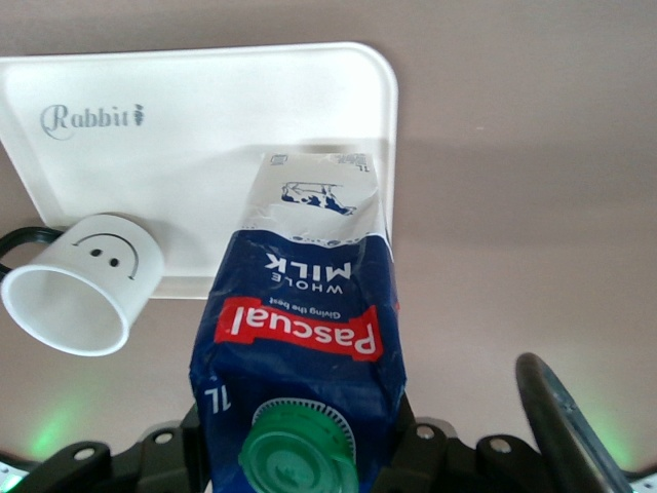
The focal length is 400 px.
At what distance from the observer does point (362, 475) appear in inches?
4.53

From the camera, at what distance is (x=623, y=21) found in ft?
0.82

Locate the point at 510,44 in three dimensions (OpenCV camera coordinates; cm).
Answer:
(12.0, -13.6, 26.3)

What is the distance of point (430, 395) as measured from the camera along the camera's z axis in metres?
0.48

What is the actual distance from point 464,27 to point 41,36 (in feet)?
0.97

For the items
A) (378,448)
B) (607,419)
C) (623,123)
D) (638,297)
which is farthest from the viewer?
(607,419)

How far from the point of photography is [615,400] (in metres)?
0.46

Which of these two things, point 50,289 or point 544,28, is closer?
point 544,28

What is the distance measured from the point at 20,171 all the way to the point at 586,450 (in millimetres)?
418

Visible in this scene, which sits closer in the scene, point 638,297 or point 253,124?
point 253,124

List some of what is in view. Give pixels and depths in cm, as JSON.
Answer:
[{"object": "milk", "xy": [300, 308], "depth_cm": 13.9}]

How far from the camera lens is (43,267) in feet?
0.93

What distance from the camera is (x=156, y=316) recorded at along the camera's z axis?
1.414 ft

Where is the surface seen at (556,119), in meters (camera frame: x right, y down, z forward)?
(0.165, -0.094, 0.288)

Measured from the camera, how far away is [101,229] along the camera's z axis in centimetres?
33.4

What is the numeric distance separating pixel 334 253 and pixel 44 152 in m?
0.30

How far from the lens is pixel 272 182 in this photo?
225mm

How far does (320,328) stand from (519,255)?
282mm
